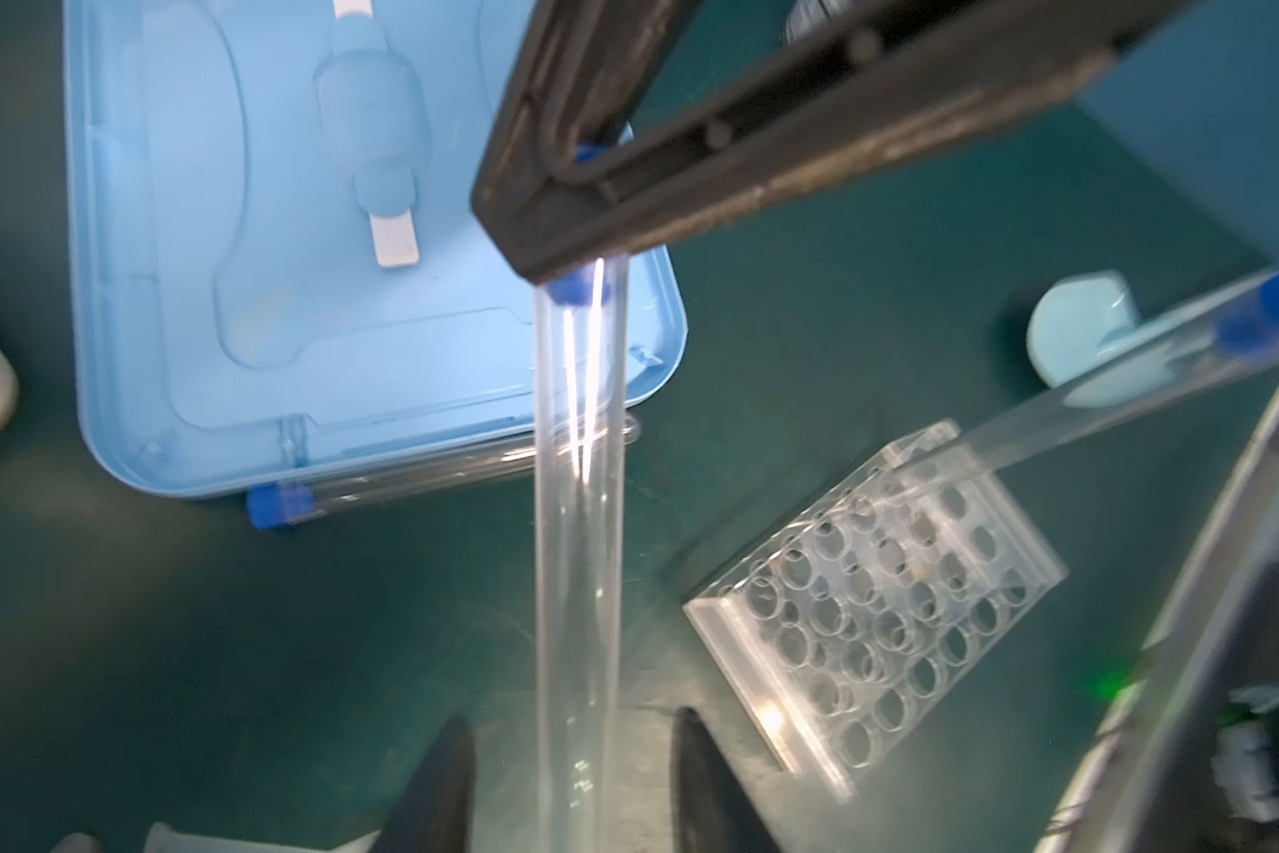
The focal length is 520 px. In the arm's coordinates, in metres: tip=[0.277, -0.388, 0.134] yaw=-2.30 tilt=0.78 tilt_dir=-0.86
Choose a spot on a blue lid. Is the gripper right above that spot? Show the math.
Blue lid: at (280, 110)
Where the gripper would land: (521, 671)
Gap right in the picture ≈ -0.123 m
Gap up in the picture ≈ 0.235 m
Picture right, in the arm's axes = (cos(yaw), sin(yaw)) = (cos(-2.30), sin(-2.30)) = (-0.666, -0.746)
Picture up, in the arm's axes = (-sin(yaw), cos(yaw)) = (0.746, -0.666)
Move = gap right × picture right + gap up × picture up = -0.123 × (-0.666, -0.746) + 0.235 × (0.746, -0.666) = (0.257, -0.065) m
New position = tip + move = (0.277, -0.388) + (0.257, -0.065) = (0.534, -0.453) m
Distance to move = √(0.257² + (-0.065)²) = 0.265 m
Lined up (within 0.02 m)? 0.265 ≥ 0.02, so no
